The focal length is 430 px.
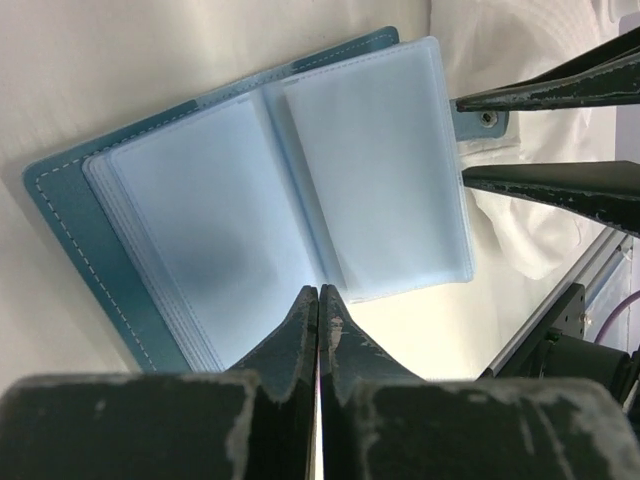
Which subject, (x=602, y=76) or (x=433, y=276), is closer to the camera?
(x=602, y=76)

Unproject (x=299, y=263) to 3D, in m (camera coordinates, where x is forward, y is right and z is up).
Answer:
(0.173, -0.008, -0.009)

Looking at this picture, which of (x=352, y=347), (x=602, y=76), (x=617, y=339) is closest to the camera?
(x=352, y=347)

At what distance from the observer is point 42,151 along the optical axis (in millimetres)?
121

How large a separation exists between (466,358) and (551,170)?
0.187m

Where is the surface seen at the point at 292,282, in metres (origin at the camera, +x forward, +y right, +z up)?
(0.173, -0.011, -0.017)

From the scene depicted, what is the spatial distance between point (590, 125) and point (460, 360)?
0.885 feet

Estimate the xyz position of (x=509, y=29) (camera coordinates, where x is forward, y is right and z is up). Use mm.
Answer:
(231, 102, 114)

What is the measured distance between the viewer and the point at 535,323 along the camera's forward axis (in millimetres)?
373

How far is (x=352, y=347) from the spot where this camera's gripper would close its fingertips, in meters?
0.059

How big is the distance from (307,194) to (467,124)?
8.9 centimetres

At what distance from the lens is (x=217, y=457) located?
0.030 meters

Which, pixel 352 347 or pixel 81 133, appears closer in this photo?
pixel 352 347

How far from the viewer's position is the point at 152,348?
0.484ft

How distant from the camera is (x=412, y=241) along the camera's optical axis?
6.63 inches

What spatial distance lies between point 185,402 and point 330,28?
0.182 metres

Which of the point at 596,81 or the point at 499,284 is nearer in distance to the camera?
the point at 596,81

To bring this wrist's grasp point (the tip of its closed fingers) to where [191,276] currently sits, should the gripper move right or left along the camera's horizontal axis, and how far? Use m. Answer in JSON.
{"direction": "left", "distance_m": 0.044}

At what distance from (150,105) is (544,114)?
0.207 metres

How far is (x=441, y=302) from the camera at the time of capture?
0.890ft

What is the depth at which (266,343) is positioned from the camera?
0.311 ft

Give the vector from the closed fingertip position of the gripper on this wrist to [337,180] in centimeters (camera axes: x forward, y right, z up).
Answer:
(1.2, 0.7, 4.1)

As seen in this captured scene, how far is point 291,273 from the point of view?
17.2 centimetres

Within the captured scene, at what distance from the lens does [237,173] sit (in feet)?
0.501

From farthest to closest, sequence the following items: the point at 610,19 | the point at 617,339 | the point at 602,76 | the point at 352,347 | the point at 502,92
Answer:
the point at 617,339
the point at 610,19
the point at 502,92
the point at 602,76
the point at 352,347

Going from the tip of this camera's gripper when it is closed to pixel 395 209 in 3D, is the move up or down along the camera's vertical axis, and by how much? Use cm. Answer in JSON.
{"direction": "up", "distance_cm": 3.1}

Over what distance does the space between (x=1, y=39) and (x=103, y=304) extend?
78 mm
